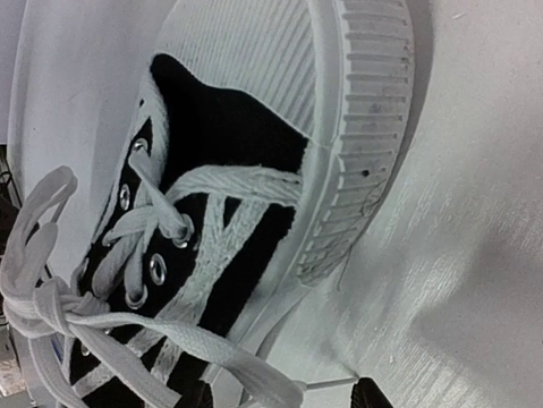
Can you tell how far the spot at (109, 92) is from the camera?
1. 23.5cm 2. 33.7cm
1
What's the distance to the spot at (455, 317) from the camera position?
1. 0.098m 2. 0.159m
1
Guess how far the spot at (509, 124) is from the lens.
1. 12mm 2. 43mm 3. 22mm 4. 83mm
4
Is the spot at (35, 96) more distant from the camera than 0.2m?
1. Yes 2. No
1
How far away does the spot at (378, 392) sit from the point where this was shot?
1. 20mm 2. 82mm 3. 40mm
2
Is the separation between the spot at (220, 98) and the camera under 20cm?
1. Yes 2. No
1
